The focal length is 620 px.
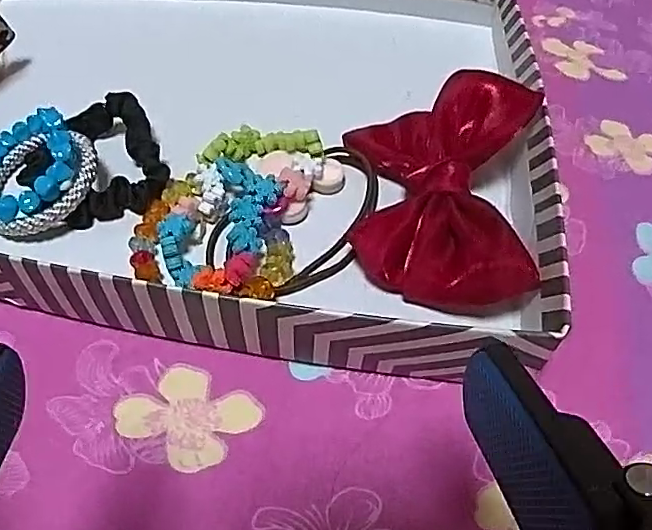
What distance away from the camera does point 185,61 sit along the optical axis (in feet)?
1.000

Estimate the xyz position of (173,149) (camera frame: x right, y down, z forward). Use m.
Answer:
(-0.068, -0.051, 0.265)

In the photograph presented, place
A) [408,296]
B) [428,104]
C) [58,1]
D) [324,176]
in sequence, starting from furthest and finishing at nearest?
[58,1] > [428,104] > [324,176] > [408,296]

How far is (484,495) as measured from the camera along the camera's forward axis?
0.182 metres

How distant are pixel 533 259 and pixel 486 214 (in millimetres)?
24

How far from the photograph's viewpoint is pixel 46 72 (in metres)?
0.299

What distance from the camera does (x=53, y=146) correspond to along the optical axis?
0.776 feet

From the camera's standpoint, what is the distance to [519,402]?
10.0 centimetres

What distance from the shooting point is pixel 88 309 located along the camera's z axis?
20.0 centimetres

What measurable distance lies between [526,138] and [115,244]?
17.4cm

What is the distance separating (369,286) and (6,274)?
12.9cm

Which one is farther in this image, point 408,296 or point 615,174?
point 615,174

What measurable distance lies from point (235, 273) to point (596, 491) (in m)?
0.156

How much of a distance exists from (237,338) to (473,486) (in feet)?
0.295

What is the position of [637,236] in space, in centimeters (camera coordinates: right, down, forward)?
(13.7, -0.9, 24.7)

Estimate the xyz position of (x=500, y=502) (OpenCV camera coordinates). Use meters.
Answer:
(0.057, 0.076, 0.181)

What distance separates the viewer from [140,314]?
0.637 feet

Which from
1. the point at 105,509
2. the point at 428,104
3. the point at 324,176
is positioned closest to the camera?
the point at 105,509

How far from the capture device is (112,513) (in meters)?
0.173

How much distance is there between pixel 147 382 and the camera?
0.201 meters

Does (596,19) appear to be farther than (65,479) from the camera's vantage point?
Yes

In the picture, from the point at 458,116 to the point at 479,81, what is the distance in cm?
1.9

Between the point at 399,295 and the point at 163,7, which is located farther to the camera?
the point at 163,7
